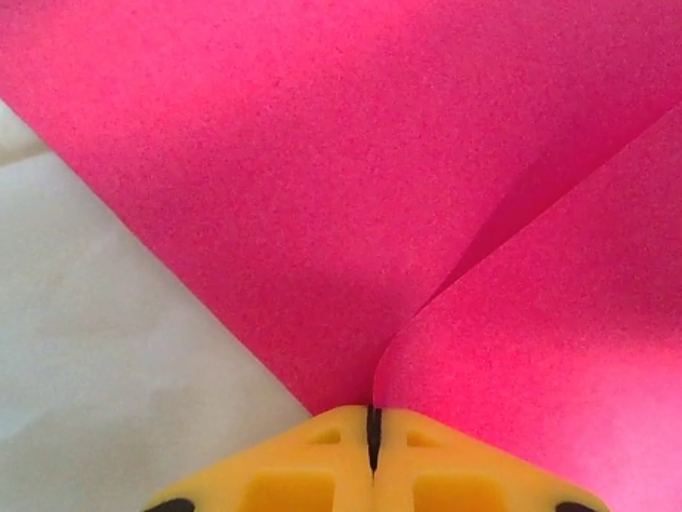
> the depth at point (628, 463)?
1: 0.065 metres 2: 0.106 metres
2
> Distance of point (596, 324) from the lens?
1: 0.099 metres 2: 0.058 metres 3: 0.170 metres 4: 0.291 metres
1
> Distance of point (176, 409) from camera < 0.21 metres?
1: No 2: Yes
2
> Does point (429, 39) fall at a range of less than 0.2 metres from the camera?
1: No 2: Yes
2
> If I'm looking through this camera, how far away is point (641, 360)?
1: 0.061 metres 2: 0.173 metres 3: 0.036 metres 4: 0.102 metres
4
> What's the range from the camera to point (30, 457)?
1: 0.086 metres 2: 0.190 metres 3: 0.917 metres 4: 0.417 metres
1
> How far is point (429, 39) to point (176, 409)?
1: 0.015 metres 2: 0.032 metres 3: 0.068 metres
3
